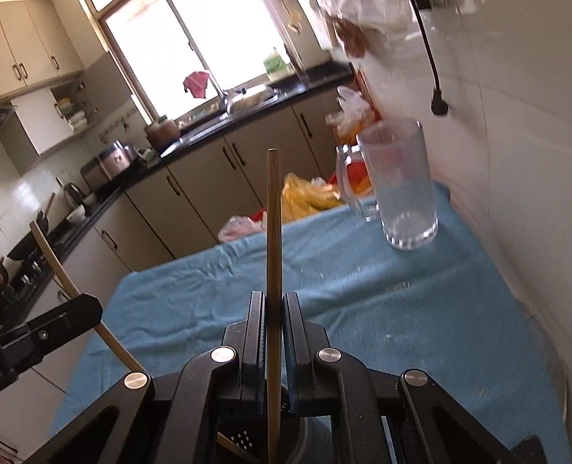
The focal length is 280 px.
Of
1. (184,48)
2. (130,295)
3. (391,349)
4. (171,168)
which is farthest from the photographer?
(184,48)

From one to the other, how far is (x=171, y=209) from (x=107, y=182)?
0.439 meters

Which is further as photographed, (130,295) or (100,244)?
(100,244)

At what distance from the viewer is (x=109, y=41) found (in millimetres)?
1418

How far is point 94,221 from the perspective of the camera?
1.197 m

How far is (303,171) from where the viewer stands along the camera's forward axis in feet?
4.622

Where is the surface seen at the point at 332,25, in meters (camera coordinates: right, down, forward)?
(0.151, -0.618, 0.663)

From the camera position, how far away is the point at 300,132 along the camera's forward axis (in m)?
1.289

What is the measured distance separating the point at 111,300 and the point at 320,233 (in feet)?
1.611

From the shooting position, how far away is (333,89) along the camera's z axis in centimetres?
116.0

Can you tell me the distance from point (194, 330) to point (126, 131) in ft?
6.470

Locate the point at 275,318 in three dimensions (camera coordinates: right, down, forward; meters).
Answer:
(-0.004, 0.036, 0.114)

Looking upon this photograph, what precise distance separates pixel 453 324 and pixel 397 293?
7.9 cm

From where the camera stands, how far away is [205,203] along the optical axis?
152.8 cm

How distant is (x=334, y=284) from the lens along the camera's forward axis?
1.142ft

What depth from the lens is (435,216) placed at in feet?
1.086

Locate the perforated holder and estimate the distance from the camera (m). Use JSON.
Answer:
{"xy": [314, 454], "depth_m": 0.149}

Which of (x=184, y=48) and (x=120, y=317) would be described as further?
(x=184, y=48)
